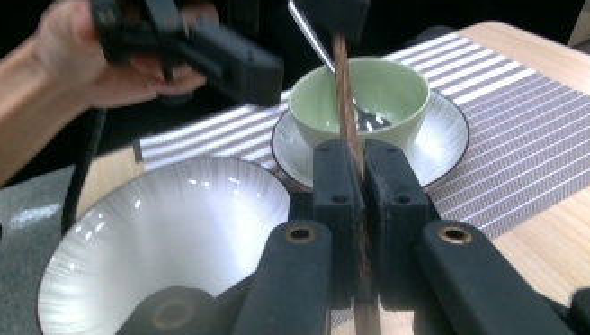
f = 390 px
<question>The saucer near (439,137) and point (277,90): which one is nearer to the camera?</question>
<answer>Point (277,90).</answer>
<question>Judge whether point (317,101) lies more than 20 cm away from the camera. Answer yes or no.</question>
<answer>Yes.</answer>
